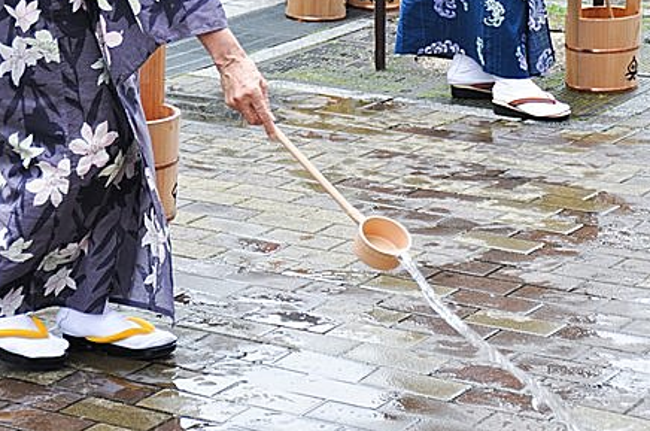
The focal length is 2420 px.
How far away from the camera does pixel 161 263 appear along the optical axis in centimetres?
679

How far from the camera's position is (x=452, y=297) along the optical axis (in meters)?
7.54

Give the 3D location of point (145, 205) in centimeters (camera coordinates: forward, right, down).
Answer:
(670, -50, -3)

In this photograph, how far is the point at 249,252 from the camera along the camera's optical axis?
8.21 m

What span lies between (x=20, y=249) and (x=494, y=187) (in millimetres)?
3227

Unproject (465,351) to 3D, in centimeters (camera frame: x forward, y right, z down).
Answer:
(689, 40, 39)

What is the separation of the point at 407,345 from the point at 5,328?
1159 mm

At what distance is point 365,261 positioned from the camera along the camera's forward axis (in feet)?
21.2

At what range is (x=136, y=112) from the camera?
21.4ft

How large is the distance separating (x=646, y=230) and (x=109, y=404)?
9.11ft

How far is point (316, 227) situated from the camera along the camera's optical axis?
8.62 meters

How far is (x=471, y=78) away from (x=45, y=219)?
5.18m

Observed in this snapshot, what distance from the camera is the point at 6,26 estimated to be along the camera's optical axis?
6.29m

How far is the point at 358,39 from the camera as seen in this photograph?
13421 millimetres

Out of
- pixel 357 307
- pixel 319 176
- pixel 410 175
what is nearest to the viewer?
pixel 319 176

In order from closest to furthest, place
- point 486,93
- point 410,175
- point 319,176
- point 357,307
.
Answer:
point 319,176 → point 357,307 → point 410,175 → point 486,93

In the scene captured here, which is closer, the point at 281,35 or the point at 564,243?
the point at 564,243

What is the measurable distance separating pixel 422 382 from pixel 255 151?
3.73 m

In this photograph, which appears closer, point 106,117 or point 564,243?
point 106,117

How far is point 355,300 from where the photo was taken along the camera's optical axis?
7.53 metres

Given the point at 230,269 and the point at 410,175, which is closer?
the point at 230,269

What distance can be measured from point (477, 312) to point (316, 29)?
6611mm

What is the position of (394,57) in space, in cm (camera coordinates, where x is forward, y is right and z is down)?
(1278, 37, -83)
